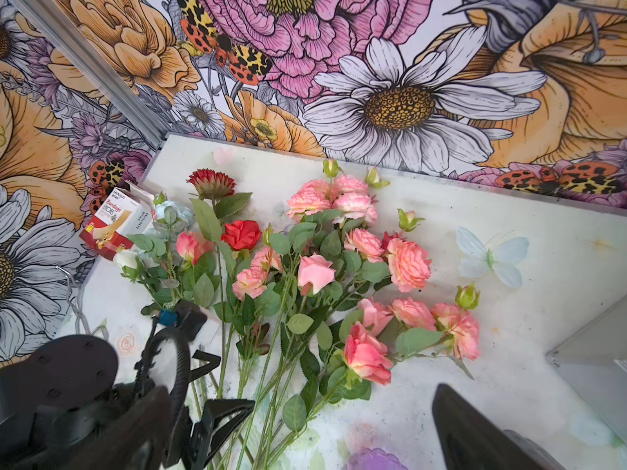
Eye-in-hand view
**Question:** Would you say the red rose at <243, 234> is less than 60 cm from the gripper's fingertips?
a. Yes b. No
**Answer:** a.

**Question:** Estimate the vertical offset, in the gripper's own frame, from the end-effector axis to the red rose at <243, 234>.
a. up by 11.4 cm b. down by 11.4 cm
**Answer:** b.

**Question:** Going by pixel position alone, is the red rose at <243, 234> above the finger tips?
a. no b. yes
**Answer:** b.

